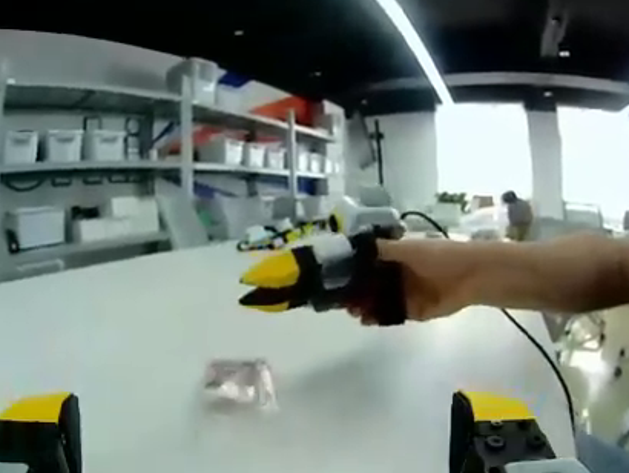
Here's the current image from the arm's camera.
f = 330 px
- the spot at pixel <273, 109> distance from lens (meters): 4.32
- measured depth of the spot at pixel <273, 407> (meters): 0.27
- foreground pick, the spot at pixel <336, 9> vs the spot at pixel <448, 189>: spot at pixel <336, 9>
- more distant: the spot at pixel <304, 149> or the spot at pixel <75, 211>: spot at pixel <304, 149>
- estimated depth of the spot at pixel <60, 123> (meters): 1.93
